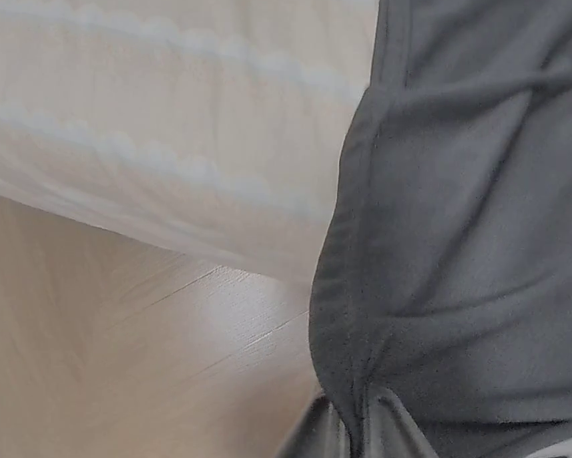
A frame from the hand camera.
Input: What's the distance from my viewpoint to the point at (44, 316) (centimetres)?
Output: 62.0
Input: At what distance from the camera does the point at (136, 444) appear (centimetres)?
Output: 56.7
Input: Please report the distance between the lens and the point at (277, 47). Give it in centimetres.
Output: 19.8
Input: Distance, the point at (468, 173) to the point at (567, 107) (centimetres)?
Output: 11.0
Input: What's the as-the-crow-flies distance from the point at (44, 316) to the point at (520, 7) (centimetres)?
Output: 85.7
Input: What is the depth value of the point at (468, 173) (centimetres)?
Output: 17.9
